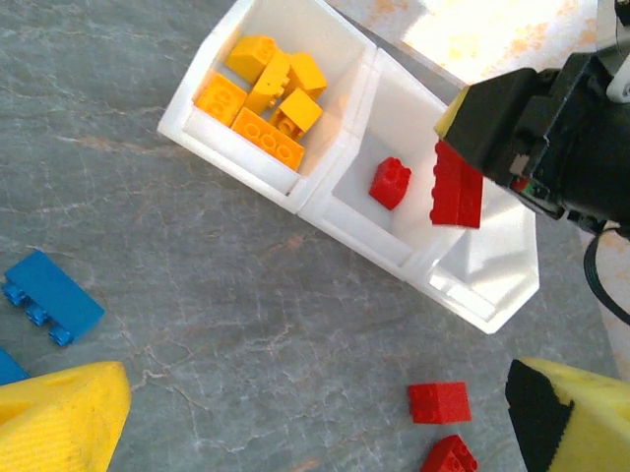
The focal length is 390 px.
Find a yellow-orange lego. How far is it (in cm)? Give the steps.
Pixel: (248, 125)
Endpoints: (237, 116), (300, 160)
Size in the image = √((300 − 237)² + (160 − 116)²) = 77 px
True size ≈ 6.4 cm
Depth = focal length × true size / size in the image = 390 × 6.4 / 77 = 32.4 cm
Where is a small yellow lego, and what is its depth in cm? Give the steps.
Pixel: (298, 112)
Endpoints: (280, 132), (310, 99)
Size in the image = √((310 − 280)² + (132 − 99)²) = 45 px
True size ≈ 4.1 cm
Depth = focal length × true size / size in the image = 390 × 4.1 / 45 = 35.5 cm
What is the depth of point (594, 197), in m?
0.183
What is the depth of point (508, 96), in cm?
20.9
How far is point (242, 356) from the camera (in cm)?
27.4
